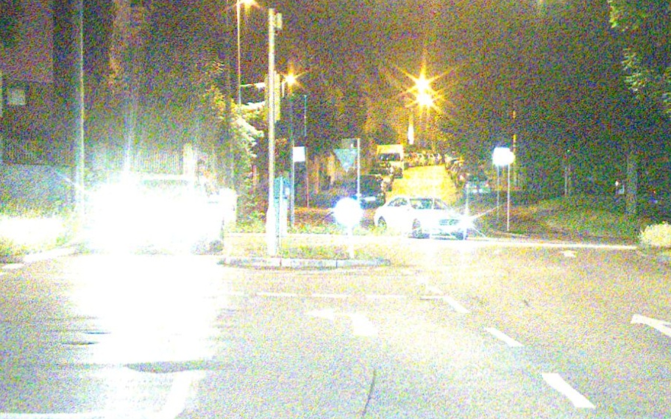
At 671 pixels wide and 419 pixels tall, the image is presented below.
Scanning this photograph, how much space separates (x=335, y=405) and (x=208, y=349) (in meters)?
4.92

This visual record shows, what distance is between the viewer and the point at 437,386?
727 inches

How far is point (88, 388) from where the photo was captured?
18051 mm

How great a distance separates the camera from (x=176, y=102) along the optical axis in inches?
3041

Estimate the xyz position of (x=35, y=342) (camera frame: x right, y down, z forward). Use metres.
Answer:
(-2.66, 1.18, 22.51)

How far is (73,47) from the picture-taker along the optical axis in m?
76.9

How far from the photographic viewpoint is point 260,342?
2294 centimetres

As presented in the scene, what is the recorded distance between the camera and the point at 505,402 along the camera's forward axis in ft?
56.8

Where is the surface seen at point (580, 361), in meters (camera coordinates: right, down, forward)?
(2.02, 1.25, 20.74)

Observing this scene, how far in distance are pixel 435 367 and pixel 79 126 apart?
53508 millimetres

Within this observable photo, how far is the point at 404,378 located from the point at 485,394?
123 centimetres

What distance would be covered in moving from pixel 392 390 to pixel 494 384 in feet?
3.57

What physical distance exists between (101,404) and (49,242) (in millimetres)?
26078

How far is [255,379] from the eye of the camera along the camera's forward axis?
18.9 meters

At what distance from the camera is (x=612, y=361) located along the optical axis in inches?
817

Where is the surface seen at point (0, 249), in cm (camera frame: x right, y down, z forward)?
(-543, 65, 4123)

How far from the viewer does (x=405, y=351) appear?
21.9 m
